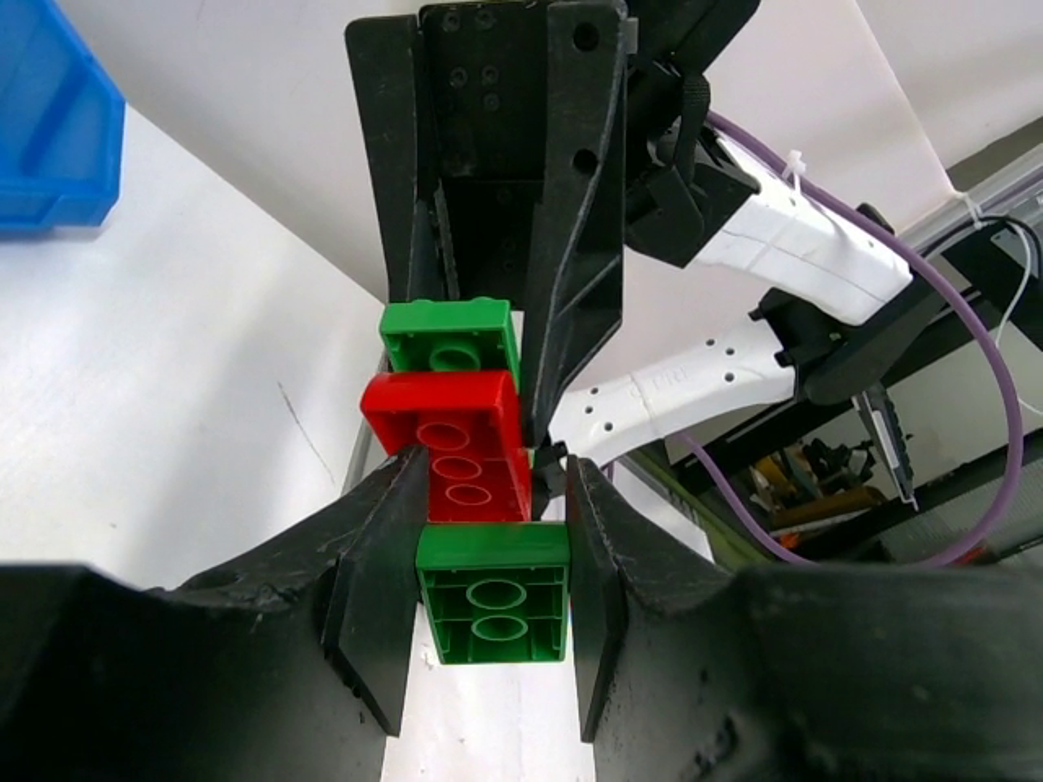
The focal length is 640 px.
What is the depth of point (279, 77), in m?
0.632
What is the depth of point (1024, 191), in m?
0.655
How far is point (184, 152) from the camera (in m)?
0.631
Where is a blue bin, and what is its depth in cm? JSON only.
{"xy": [59, 101], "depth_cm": 43.8}
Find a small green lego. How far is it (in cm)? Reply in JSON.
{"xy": [429, 334], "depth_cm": 15.4}
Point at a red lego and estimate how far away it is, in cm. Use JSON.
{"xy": [462, 414], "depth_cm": 14.9}
